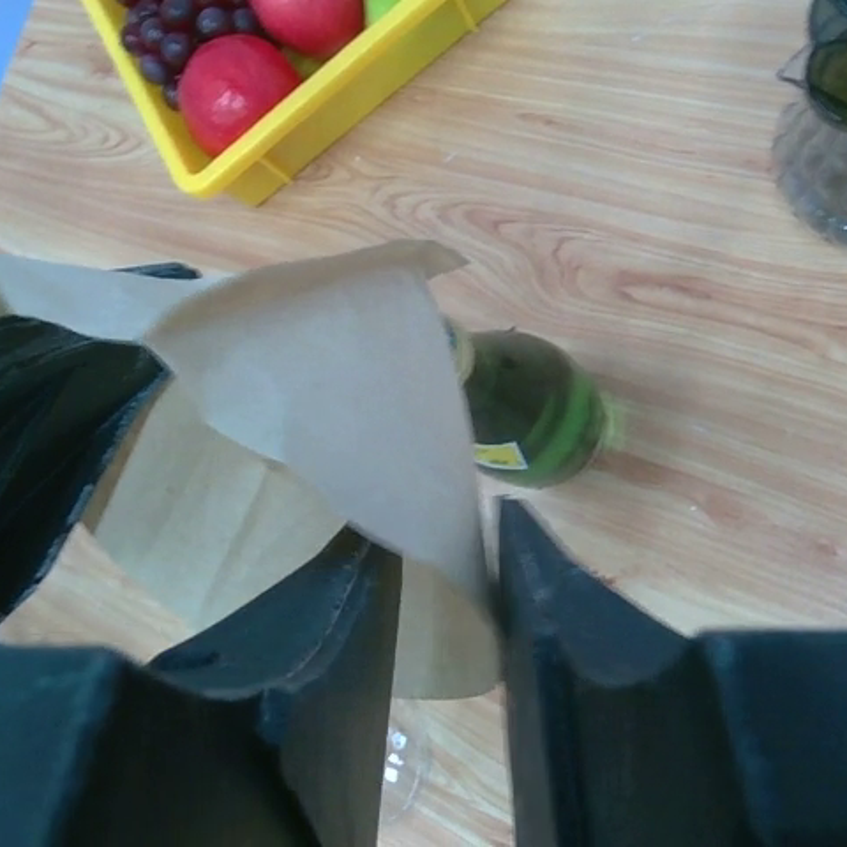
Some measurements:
Looking at the image, is the green bottle situated on the gripper's left or right?
That's right.
How far forward until the jaws are level with the green bottle? [centimetres]
11.4 cm.
Euclidean distance, fingertips → the brown paper coffee filter at (304, 436)? [centimetres]
Around 3.8 cm to the brown paper coffee filter at (304, 436).
